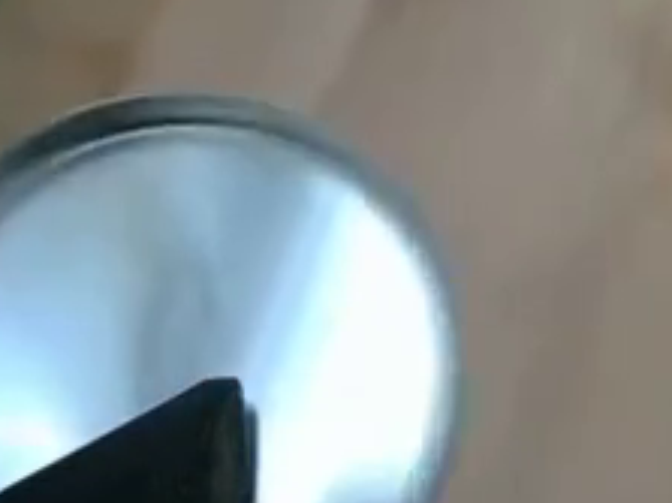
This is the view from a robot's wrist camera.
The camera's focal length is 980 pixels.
The distance between the lens and the silvery-topped can at column 152, row 378 is 11.3 centimeters.
Seen from the camera, the spot at column 498, row 486 lies at a depth of 20.3 centimeters.
As for the spot at column 311, row 91 and the spot at column 22, row 266, the farther away is the spot at column 311, row 91.
The camera depth at the spot at column 619, row 128 is 23.1 centimeters.
Taking depth into account, the spot at column 311, row 91 and the silvery-topped can at column 152, row 378 are 13.5 centimeters apart.
The picture puts the spot at column 417, row 182 at a depth of 22.8 centimeters.
The spot at column 625, row 444 has a depth from the camera of 20.5 centimeters.
